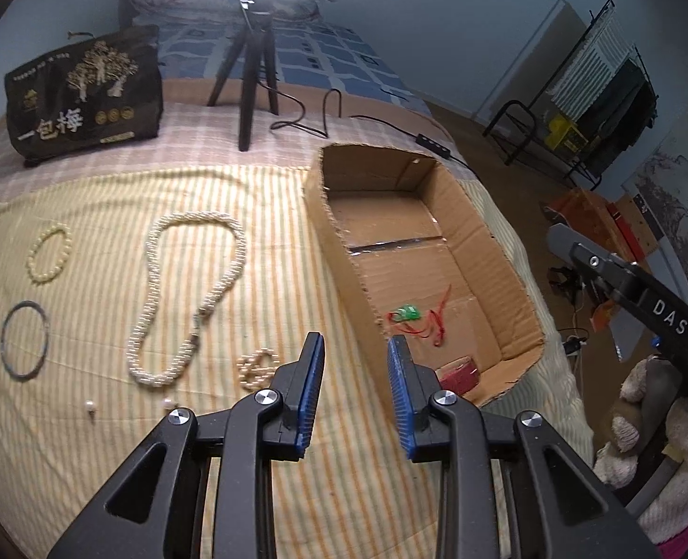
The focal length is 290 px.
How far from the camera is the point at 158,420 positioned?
155 mm

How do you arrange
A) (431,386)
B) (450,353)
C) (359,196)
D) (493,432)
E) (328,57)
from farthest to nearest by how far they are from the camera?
(328,57), (359,196), (450,353), (431,386), (493,432)

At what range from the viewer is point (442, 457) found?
6.4 centimetres

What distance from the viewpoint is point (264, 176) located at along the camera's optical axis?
298 mm

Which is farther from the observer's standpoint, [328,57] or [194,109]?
[328,57]

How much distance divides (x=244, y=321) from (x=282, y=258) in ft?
0.23

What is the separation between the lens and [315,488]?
0.555 feet

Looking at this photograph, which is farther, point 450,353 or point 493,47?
point 493,47

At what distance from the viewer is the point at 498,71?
1.42m

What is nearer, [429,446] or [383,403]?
[429,446]

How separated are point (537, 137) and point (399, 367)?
2.12 meters

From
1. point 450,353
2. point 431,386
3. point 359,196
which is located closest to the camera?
point 431,386

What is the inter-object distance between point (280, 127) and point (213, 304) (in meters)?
0.28

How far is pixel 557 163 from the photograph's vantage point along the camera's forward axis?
205.6 cm

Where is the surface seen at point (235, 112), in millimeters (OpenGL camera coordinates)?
(-162, 242, -352)

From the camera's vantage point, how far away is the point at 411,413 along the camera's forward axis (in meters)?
0.07

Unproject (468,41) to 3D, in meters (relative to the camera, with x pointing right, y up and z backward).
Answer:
(0.769, 1.481, -1.226)

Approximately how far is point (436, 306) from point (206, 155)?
30.7cm

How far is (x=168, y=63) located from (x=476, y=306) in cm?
71.8

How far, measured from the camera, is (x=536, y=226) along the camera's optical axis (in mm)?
1262

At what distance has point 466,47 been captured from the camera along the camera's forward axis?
50.08 inches

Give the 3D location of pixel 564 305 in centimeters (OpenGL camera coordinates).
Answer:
(93.7, -12.2, -97.7)

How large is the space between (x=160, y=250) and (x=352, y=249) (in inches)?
7.12
